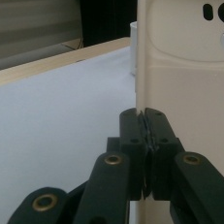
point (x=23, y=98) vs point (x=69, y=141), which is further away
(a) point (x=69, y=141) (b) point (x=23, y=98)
b
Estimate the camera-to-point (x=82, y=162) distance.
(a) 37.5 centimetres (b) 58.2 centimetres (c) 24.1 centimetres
c
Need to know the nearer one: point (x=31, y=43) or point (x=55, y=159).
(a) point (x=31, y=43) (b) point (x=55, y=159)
b
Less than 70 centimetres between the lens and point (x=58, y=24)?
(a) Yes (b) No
b
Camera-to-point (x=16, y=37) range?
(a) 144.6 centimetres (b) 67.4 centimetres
a
